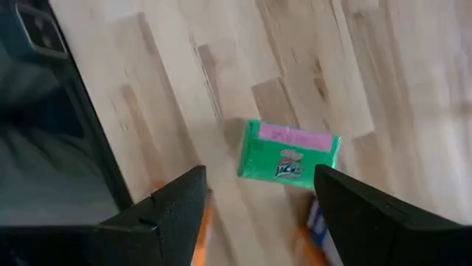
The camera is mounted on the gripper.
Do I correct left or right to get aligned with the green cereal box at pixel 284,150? right
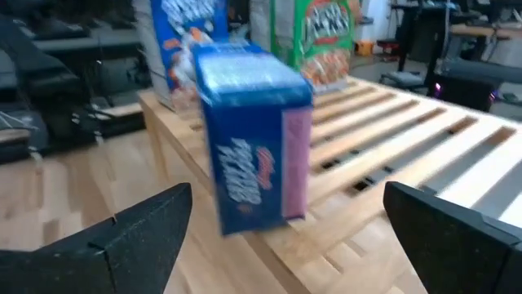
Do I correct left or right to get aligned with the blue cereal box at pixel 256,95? left
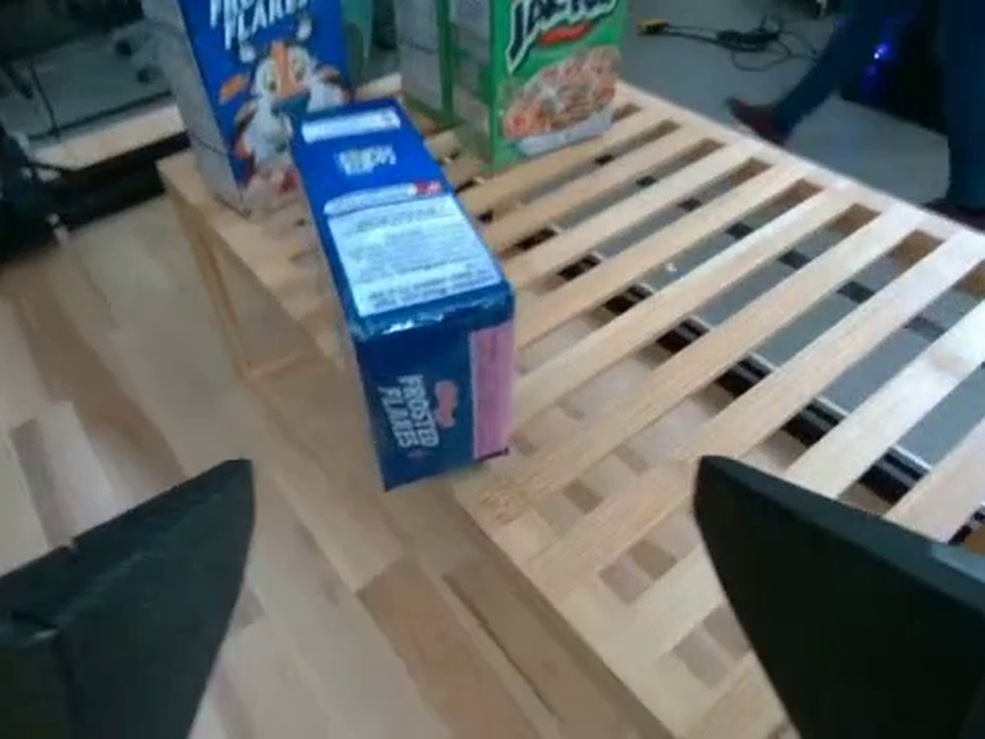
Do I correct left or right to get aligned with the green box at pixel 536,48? right
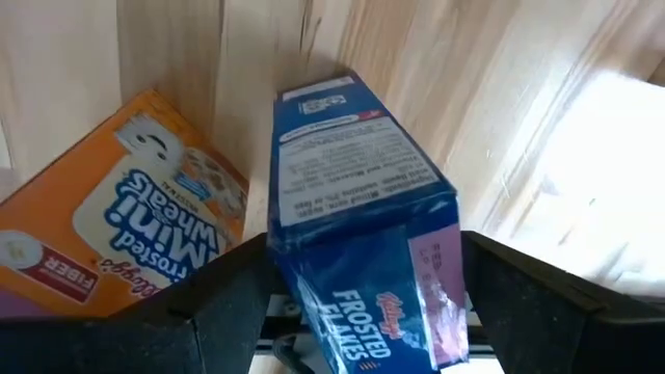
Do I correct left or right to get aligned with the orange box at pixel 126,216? left
